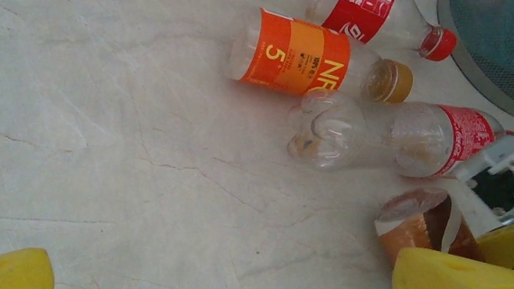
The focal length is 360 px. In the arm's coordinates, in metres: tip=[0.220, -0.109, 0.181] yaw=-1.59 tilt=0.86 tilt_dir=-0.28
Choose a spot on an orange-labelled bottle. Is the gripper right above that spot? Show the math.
Orange-labelled bottle: pixel (306, 60)
Going straight down, the gripper lands at: (150, 269)
Error right in the picture ~ 0.097 m
Error up in the picture ~ 0.143 m
Picture right, in the arm's axes = (cos(yaw), sin(yaw)) = (cos(-1.59), sin(-1.59)) = (-0.019, -1.000)
Picture up, in the arm's axes = (-sin(yaw), cos(yaw)) = (1.000, -0.019)
Move = error right * picture right + error up * picture up = 0.097 * (-0.019, -1.000) + 0.143 * (1.000, -0.019) = (0.141, -0.100) m
New position = tip + move = (0.220, -0.109) + (0.141, -0.100) = (0.361, -0.209) m
Distance to move = sqrt(0.141**2 + (-0.100)**2) = 0.173 m
Lined up (within 0.02 m)? 0.173 >= 0.02, so no
